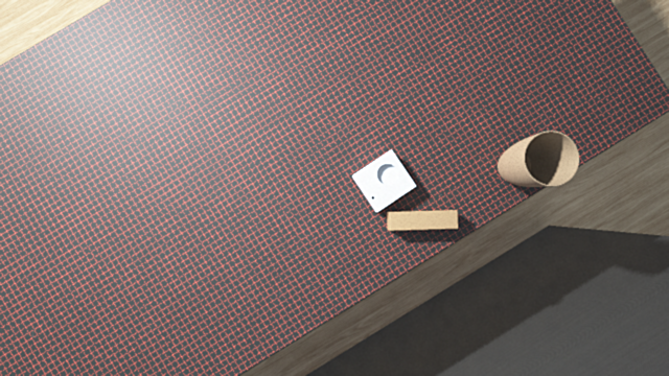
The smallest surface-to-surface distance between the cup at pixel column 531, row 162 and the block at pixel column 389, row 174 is 0.164 m.
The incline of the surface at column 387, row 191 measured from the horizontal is 0°.
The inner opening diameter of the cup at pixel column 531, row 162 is 0.088 m.
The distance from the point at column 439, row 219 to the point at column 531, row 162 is 0.225 m.
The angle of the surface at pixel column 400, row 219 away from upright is 90°.
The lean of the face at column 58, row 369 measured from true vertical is 90°.
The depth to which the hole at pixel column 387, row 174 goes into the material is 0.012 m.
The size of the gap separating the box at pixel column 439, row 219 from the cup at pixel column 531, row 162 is 0.111 m.
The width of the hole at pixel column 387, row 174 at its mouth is 0.042 m.
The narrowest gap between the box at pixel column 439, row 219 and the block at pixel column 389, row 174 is 0.013 m.
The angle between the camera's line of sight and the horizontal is 88°.
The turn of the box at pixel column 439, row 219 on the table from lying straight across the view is 2°.
